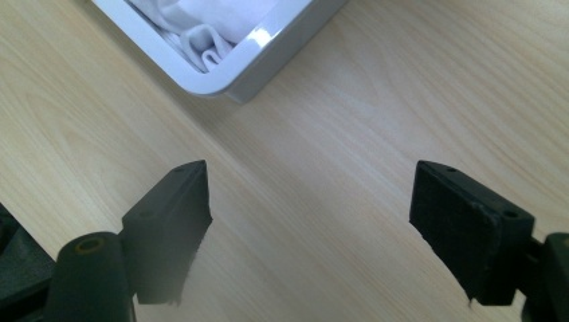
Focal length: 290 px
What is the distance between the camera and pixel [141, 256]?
2.6 in
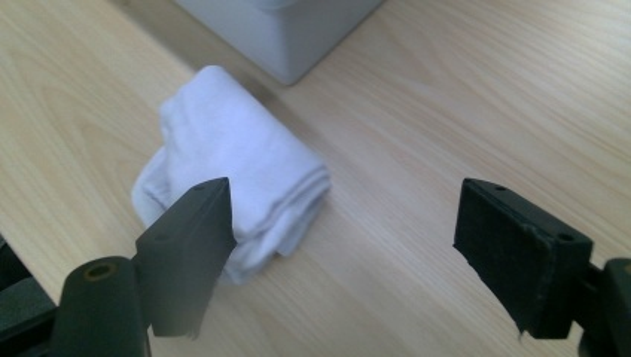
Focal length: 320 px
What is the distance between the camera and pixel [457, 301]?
6.6 in
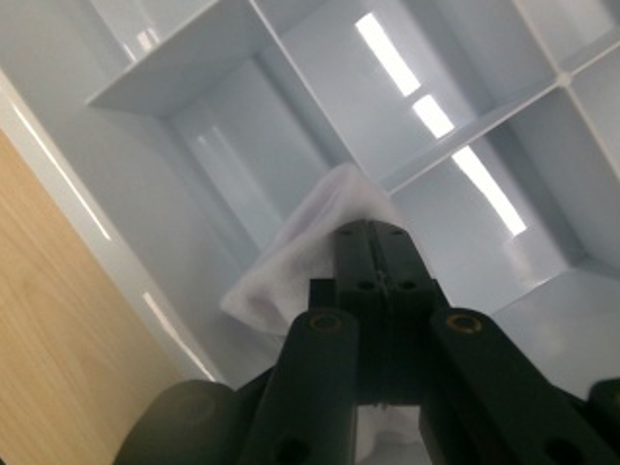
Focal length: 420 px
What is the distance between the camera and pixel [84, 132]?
4.6 in
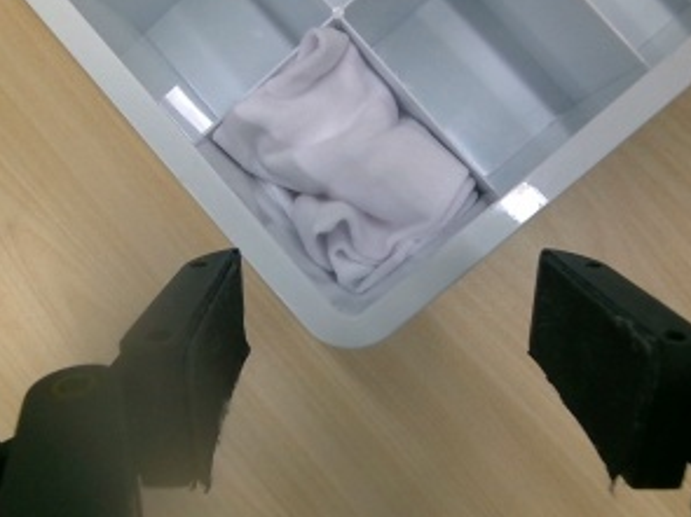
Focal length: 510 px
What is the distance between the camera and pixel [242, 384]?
8.8 in
